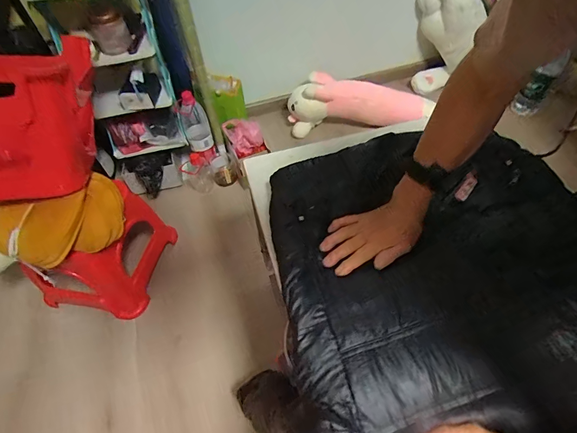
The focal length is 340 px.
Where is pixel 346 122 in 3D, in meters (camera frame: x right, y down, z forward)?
(0.250, -0.404, 1.457)

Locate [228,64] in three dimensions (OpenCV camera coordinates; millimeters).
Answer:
(-209, -525, 1172)

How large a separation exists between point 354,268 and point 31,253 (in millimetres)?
664

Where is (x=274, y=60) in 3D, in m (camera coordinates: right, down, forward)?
(-0.055, -0.599, 1.300)

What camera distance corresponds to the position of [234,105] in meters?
1.35

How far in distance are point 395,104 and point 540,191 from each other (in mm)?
943

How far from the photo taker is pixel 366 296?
18.91 inches

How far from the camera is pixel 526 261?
503 mm

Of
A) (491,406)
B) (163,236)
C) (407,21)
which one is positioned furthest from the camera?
(407,21)

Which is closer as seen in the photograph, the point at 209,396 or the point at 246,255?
the point at 209,396

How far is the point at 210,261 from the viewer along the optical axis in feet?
3.64

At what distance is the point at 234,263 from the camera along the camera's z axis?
112.5cm

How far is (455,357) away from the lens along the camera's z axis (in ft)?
1.41

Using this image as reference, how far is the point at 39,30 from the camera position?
3.186 feet

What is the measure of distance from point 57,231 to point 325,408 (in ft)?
2.14

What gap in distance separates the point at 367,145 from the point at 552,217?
1.029 feet

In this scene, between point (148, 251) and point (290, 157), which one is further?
point (148, 251)

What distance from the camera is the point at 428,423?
1.283ft

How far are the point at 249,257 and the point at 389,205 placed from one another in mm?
689

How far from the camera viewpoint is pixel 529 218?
1.771ft

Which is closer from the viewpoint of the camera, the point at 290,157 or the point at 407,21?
the point at 290,157

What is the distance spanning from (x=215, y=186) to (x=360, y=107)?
671 millimetres

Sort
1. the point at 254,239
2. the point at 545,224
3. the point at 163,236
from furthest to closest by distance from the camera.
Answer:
1. the point at 254,239
2. the point at 163,236
3. the point at 545,224
